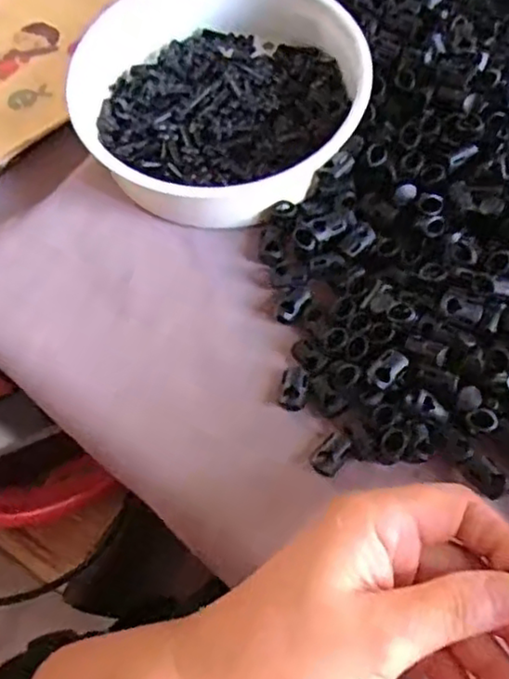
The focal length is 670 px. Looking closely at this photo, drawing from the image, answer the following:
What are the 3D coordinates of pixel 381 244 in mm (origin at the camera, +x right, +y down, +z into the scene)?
(66, -49, 342)

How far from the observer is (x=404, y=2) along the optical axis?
0.389m

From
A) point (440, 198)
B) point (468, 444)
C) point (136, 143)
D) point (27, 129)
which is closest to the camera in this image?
point (468, 444)

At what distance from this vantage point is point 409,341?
31.5 cm

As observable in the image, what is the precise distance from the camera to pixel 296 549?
0.237 m

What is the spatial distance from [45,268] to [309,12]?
217mm

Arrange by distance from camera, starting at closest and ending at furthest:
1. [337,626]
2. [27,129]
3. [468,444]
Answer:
1. [337,626]
2. [468,444]
3. [27,129]

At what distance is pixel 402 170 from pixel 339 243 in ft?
0.170

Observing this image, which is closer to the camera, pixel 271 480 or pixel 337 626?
pixel 337 626

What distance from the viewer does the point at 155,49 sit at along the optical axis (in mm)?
419

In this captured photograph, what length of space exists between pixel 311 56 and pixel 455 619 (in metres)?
0.330

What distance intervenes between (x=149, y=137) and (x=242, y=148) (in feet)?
0.176

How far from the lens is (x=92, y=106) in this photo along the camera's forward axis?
0.388 metres

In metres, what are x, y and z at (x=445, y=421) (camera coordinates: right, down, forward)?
(0.089, 0.038, 0.309)

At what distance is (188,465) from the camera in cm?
32.1

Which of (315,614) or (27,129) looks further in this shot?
(27,129)

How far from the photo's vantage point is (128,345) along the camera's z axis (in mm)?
342

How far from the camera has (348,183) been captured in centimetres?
35.3

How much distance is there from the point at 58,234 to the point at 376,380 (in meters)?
0.192

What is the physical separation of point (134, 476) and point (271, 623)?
0.122m

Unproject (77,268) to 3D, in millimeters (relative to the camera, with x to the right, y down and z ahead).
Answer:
(-95, -38, 362)

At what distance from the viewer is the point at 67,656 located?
0.243 meters

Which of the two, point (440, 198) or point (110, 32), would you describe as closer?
point (440, 198)
